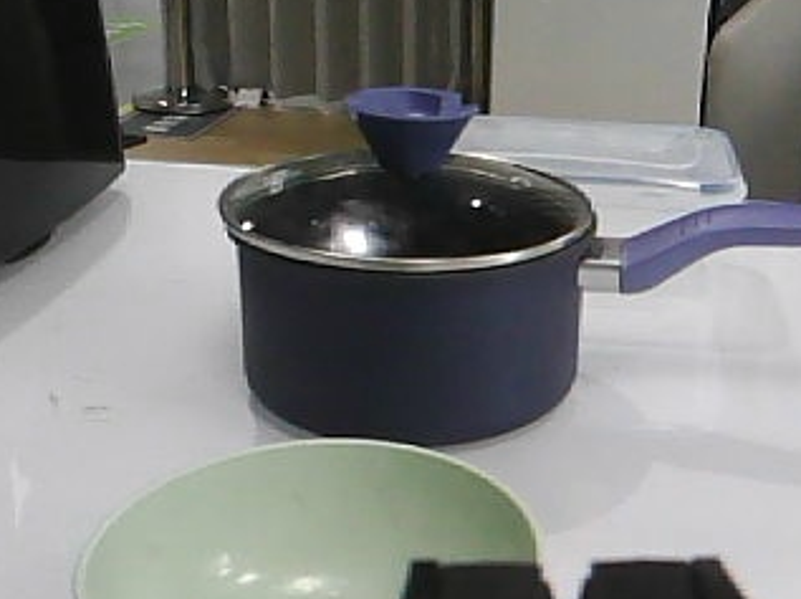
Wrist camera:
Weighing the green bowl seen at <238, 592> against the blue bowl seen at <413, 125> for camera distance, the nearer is the green bowl.
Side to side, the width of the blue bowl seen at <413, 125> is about 4.6 centimetres.
